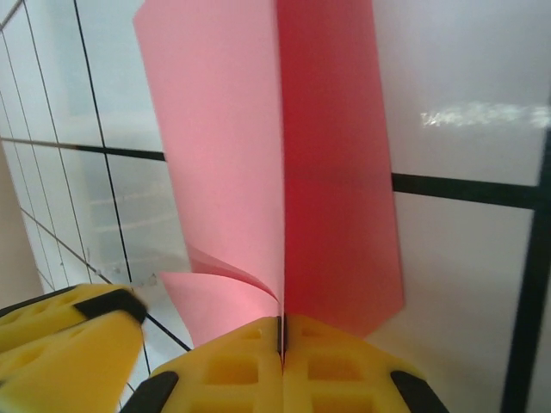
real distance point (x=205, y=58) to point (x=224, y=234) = 6 cm
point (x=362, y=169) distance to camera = 7 cm
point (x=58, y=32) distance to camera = 20 cm
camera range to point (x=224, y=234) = 12 cm
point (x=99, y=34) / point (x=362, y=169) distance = 15 cm
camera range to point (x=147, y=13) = 12 cm
